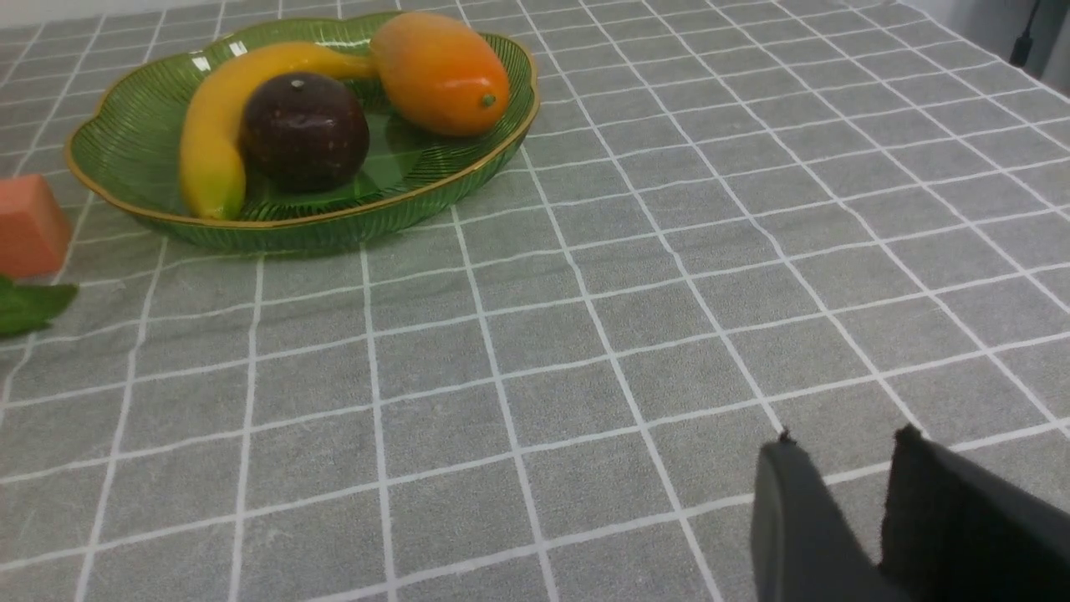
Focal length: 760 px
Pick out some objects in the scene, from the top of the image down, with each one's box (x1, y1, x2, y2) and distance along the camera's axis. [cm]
green oval tray: [65, 12, 539, 252], 41.5 cm
orange papaya: [369, 12, 509, 137], 40.8 cm
yellow banana: [179, 42, 375, 220], 38.1 cm
dark purple fruit: [241, 72, 369, 192], 38.8 cm
orange block: [0, 175, 72, 279], 36.3 cm
green leaf: [0, 276, 79, 337], 34.5 cm

